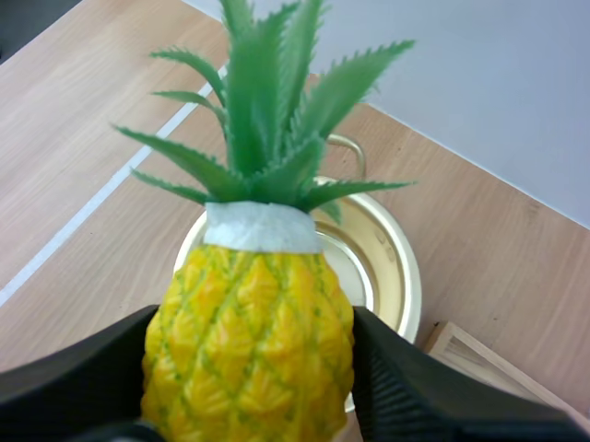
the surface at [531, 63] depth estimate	22.8 cm
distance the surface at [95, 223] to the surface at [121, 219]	2.5 cm
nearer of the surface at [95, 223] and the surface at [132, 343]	the surface at [132, 343]
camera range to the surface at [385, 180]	33.5 cm
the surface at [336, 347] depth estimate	9.0 cm
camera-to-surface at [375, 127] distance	35.5 cm
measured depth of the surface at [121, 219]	33.3 cm
